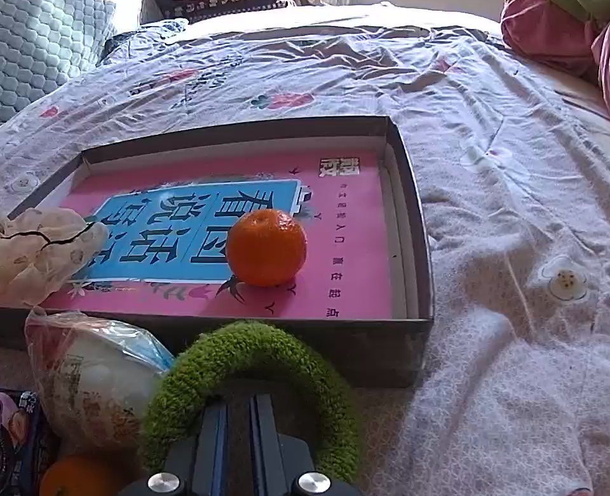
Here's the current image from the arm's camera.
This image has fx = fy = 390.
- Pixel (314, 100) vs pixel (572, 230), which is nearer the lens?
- pixel (572, 230)
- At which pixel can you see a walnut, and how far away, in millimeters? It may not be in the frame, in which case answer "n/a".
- n/a
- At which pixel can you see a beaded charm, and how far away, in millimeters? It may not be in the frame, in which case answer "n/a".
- n/a
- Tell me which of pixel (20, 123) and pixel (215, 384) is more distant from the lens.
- pixel (20, 123)
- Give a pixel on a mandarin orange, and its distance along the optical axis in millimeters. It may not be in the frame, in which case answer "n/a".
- (266, 248), 179 mm
